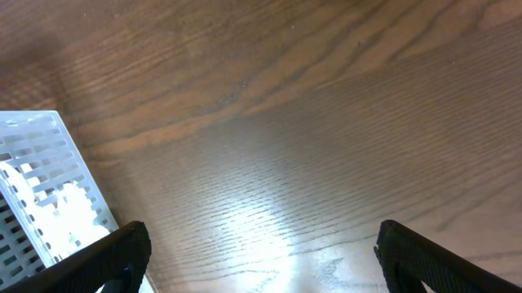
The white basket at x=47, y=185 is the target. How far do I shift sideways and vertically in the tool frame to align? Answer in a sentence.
To line the gripper up with the white basket at x=47, y=185 in its own frame, it should move 19.6cm to the left and 6.4cm down.
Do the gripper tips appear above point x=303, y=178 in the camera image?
No.
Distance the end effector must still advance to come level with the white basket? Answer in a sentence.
The white basket lies ahead of the gripper tips, along the gripper axis, by 13.2cm.
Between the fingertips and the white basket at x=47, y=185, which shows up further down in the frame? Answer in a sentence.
In the frame, the fingertips appear further down.
